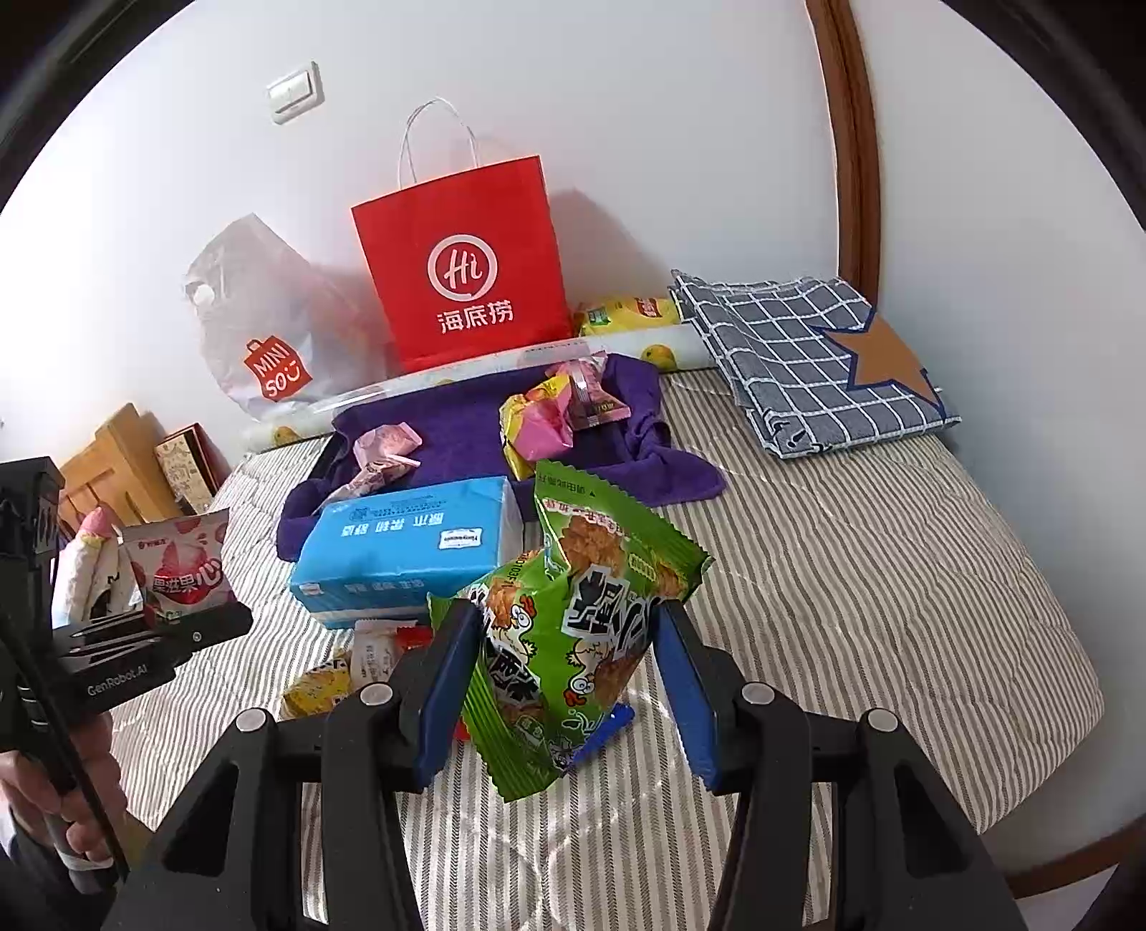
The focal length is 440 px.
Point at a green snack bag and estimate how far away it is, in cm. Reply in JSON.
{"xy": [566, 638], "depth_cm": 10.0}
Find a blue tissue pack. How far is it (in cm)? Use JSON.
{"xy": [376, 554], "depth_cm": 26.0}
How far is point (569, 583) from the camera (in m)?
0.100
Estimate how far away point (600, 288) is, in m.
0.595
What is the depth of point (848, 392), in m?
0.371
